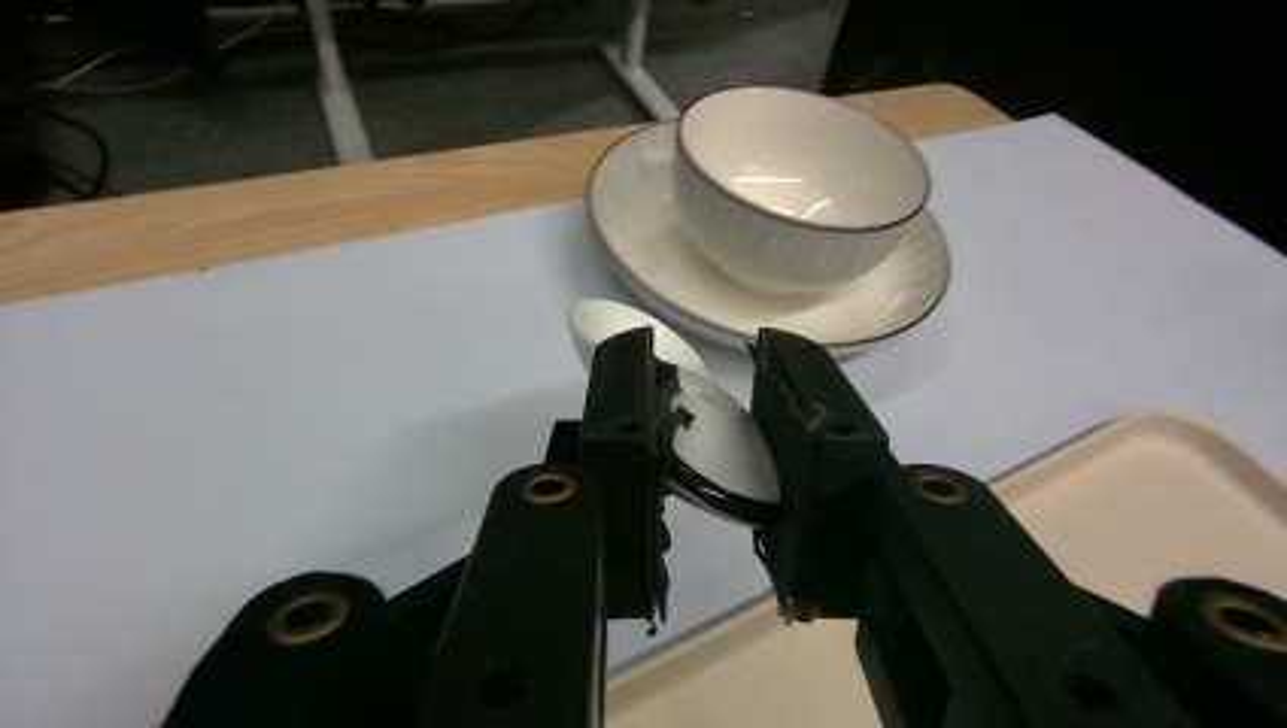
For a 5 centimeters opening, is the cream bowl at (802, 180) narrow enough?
no
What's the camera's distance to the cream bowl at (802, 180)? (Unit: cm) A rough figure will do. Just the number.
34
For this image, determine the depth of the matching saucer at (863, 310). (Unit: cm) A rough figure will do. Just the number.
31
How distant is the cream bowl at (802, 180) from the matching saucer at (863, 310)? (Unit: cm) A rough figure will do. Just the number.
8
